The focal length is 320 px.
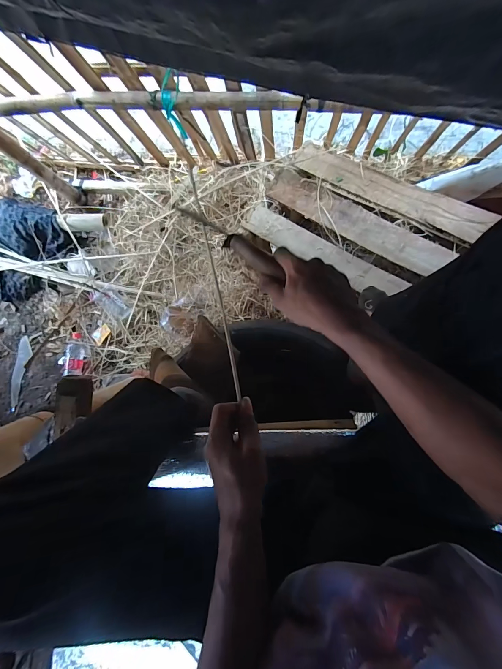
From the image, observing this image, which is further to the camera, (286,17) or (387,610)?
(286,17)

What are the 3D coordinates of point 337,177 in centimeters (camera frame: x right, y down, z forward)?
(22.5, -40.7, 82.7)

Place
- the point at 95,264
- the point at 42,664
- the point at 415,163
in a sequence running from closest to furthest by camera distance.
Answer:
1. the point at 42,664
2. the point at 415,163
3. the point at 95,264

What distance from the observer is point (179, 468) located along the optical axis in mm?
549

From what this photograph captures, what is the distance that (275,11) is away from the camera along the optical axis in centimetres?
32.7

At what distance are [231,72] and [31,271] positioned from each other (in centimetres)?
104.6

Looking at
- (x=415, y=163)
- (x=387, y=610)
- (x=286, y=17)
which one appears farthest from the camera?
(x=415, y=163)

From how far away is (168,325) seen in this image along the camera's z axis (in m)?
1.038

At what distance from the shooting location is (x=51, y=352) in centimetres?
124.5

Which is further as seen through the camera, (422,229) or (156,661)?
(422,229)

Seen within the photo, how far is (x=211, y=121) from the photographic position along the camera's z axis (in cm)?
93.0

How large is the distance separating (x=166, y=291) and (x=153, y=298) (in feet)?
0.189

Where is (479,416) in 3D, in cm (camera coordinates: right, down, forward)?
(19.9, 7.2, 27.7)

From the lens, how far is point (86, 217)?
3.840 ft

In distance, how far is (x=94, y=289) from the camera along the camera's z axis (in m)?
1.189

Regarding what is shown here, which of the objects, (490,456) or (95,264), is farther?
(95,264)

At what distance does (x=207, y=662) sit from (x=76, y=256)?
4.125ft

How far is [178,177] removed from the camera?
3.613 feet

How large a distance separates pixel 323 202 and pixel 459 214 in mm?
320

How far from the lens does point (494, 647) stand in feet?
0.657

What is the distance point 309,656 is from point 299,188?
860 millimetres

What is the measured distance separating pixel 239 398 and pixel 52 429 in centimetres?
42.0

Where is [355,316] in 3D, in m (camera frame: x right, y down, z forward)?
(0.113, -0.020, 0.345)
